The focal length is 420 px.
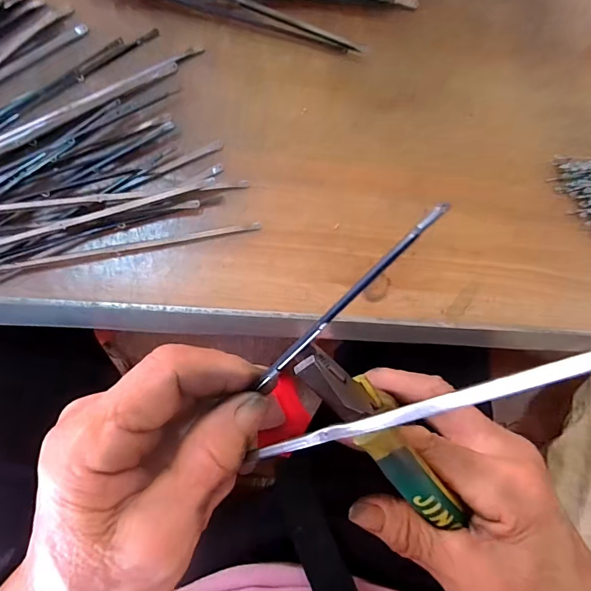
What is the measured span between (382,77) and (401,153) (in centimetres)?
5.4

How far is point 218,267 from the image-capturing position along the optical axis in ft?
0.88

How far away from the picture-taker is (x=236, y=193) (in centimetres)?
26.9

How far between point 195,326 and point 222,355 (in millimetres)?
111

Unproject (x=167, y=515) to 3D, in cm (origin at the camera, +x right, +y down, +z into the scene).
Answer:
(-4.3, 7.3, 13.6)

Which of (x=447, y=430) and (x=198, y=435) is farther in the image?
(x=447, y=430)

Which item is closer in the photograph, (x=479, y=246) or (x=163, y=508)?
(x=163, y=508)

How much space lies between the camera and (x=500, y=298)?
1.025ft

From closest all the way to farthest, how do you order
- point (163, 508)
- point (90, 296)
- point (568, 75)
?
1. point (163, 508)
2. point (90, 296)
3. point (568, 75)

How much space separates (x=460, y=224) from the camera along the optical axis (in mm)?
306

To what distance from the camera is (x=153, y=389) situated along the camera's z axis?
0.14 metres

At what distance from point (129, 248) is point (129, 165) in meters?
0.05

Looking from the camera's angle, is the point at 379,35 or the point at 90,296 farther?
the point at 379,35

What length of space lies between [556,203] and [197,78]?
27.5 cm

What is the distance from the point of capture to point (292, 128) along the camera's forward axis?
28.2cm

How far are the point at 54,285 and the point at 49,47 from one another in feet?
0.47

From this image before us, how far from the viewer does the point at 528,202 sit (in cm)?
31.7

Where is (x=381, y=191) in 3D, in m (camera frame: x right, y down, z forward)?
(0.058, -0.072, 0.294)

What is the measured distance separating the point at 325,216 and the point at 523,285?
0.522ft

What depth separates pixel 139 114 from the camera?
0.843ft

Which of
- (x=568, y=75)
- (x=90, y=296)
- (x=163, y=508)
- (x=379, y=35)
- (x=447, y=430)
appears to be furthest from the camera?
(x=568, y=75)

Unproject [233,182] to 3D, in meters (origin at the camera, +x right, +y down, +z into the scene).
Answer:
(-0.042, -0.073, 0.267)

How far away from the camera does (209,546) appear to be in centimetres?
32.7
